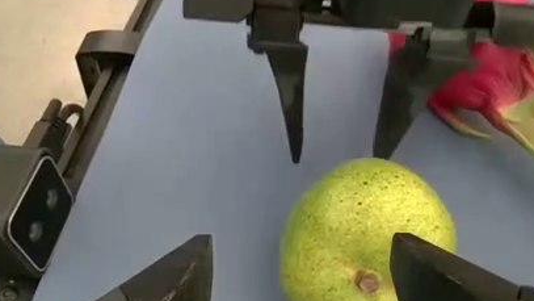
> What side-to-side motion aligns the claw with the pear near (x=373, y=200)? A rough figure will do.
right: 0.03 meters
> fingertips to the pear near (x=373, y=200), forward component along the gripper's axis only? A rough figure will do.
approximately 0.06 meters
